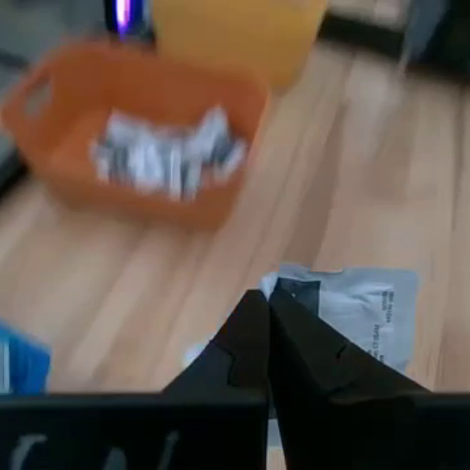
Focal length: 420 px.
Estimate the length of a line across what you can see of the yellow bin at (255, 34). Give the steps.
True size ~ 18.6 cm
Edge pixels: (158, 43), (312, 43)
Size in the image = 312 - 158 = 154 px
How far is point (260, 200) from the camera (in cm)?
39.6
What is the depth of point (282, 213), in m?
0.39
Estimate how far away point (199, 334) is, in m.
0.31
